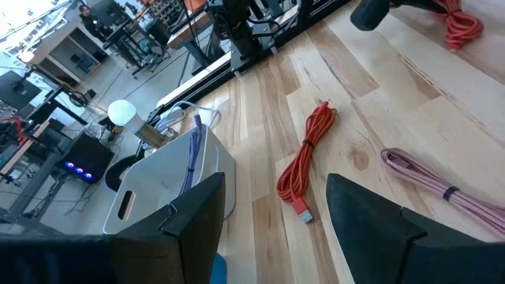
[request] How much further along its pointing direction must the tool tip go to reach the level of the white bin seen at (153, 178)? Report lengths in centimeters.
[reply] 32.9 cm
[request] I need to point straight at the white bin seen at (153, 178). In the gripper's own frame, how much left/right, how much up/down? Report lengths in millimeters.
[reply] Left: 200 mm / down: 168 mm
